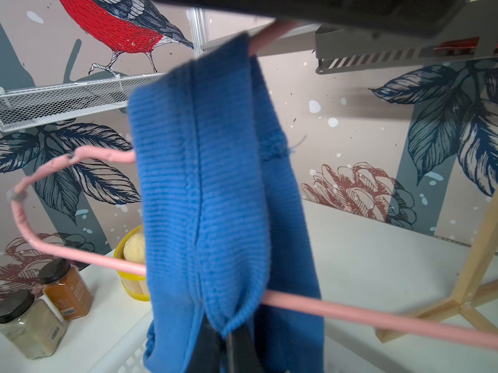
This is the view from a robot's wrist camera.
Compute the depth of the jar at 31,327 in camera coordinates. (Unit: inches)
12.5 in.
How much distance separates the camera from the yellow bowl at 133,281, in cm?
39.0 cm.
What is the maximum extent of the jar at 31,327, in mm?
111 mm.
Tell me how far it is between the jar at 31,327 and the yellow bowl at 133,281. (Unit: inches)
5.8 in.
